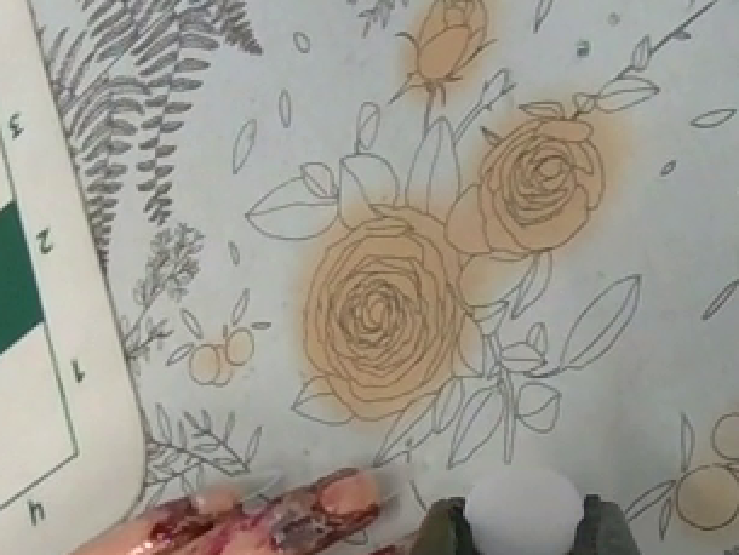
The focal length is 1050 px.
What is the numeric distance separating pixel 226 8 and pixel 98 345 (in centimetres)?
8.5

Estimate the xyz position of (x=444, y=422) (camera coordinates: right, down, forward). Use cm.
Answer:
(1.5, 2.8, 19.8)

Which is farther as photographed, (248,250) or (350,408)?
(248,250)

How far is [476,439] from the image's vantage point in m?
0.19

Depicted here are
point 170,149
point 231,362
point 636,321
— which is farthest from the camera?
point 170,149

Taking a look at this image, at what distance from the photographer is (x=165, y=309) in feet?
0.82

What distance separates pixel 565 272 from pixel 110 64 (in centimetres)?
14.5

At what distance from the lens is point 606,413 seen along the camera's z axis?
0.585 feet

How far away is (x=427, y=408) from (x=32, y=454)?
11.5 centimetres

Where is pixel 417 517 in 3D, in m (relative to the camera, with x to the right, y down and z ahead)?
(0.009, 0.046, 0.196)

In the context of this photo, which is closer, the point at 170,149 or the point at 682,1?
the point at 682,1

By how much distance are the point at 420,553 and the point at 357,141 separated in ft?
0.41

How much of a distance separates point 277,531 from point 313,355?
0.137ft

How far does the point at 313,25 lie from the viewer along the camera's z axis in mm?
242

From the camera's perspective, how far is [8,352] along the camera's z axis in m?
0.28

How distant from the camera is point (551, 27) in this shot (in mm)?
204

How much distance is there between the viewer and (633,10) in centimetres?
19.3

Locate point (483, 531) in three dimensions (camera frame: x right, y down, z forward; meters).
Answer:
(0.014, 0.032, 0.129)

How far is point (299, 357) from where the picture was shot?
22.4cm

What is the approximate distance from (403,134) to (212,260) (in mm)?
55

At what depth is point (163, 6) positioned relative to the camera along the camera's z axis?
10.78 inches

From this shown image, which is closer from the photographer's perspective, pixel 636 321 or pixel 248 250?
pixel 636 321

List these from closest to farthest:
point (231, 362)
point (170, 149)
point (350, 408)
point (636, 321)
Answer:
point (636, 321) → point (350, 408) → point (231, 362) → point (170, 149)
